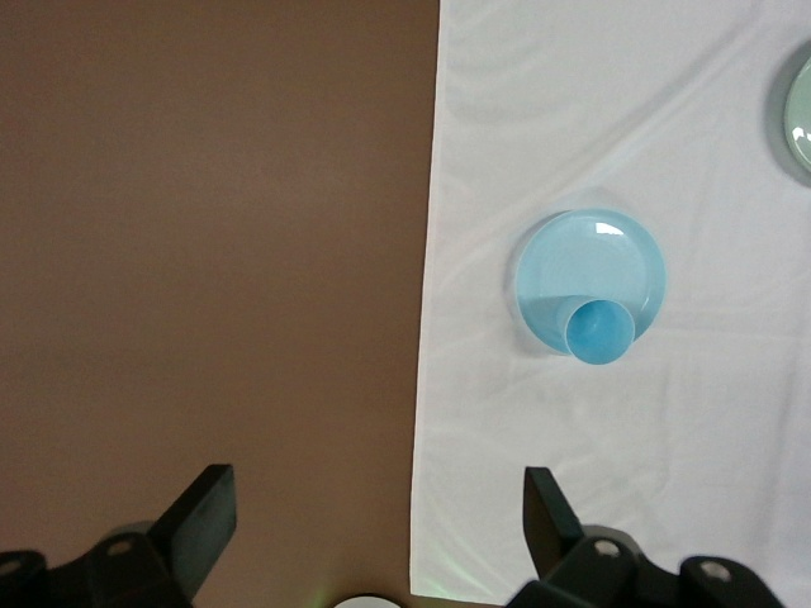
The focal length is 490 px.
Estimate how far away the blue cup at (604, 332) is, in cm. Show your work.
Physical size: about 7.9 cm
Edge pixels: (567, 332), (634, 332)
Size in the image = 634 - 567 = 67 px
Distance = focal length * physical size / size in the image = 490 * 7.9 / 67 = 57.8 cm
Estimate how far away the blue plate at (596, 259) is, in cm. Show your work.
Physical size: about 19.1 cm
Edge pixels: (513, 294), (663, 260)
Size in the image = sqrt((663 - 513)^2 + (294 - 260)^2) = 154 px
Distance = focal length * physical size / size in the image = 490 * 19.1 / 154 = 60.8 cm
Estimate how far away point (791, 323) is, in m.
0.62
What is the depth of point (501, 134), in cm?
59.7
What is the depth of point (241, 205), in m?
0.62
